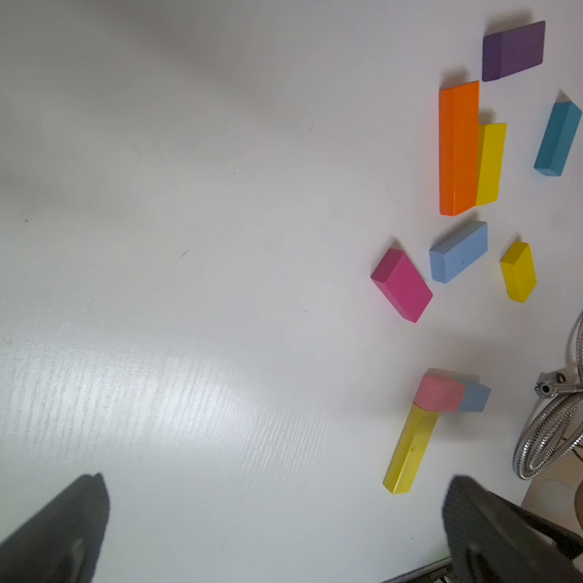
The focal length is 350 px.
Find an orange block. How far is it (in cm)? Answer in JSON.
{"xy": [457, 99], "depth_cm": 25.5}
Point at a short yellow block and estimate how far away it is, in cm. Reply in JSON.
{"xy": [418, 426], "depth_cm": 34.8}
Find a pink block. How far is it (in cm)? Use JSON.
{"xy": [397, 278], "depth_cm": 27.2}
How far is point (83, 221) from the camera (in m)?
0.166
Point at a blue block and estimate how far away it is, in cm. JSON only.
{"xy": [565, 116], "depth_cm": 33.4}
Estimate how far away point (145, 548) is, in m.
0.234
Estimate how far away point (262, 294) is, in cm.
22.8
